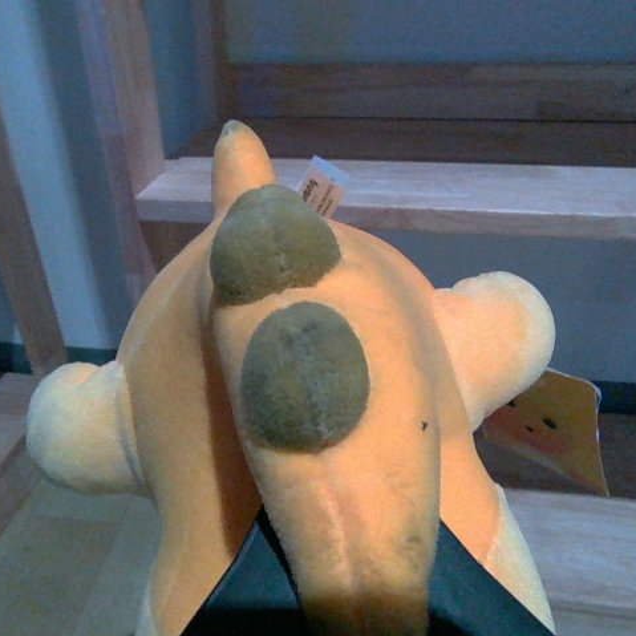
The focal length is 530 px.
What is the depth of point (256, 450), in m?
0.069
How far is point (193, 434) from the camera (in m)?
0.116
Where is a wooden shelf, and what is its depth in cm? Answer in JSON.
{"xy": [525, 199], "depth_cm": 35.9}
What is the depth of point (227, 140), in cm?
15.8
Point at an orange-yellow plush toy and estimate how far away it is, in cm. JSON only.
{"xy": [312, 400], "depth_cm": 6.3}
